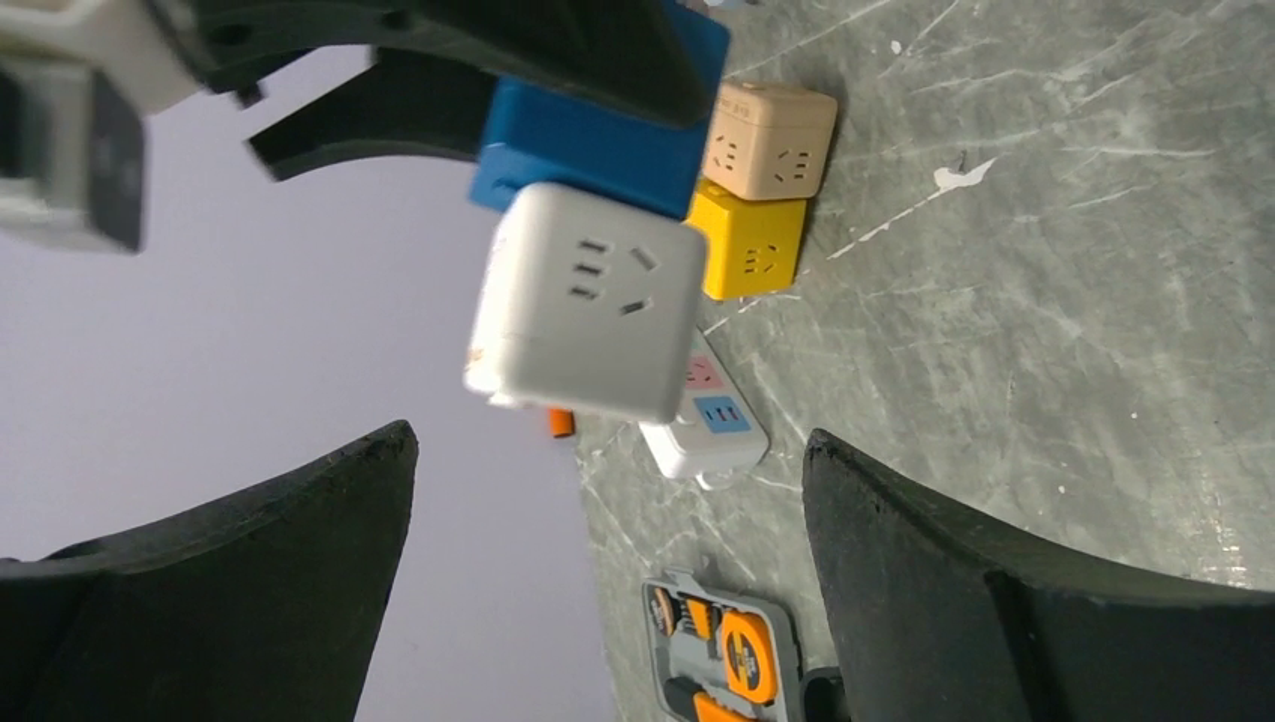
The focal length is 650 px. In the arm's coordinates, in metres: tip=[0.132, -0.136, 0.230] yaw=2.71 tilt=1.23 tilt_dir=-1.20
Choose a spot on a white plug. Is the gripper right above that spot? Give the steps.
White plug: pixel (590, 301)
Where the gripper would land: (1143, 370)
Offset right in the picture ≈ -0.029 m
Offset up in the picture ≈ 0.030 m
Picture right, in the arm's axes = (cos(yaw), sin(yaw)) = (cos(2.71), sin(2.71)) = (-0.908, 0.418)
Picture up, in the arm's axes = (-sin(yaw), cos(yaw)) = (-0.418, -0.908)
Move = offset right × picture right + offset up × picture up = -0.029 × (-0.908, 0.418) + 0.030 × (-0.418, -0.908) = (0.014, -0.039) m
Target = tip + move = (0.132, -0.136) + (0.014, -0.039) = (0.146, -0.175) m
Length of the move = √(0.014² + (-0.039)²) = 0.041 m
Lined up (within 0.02 m)? 0.041 ≥ 0.02, so no
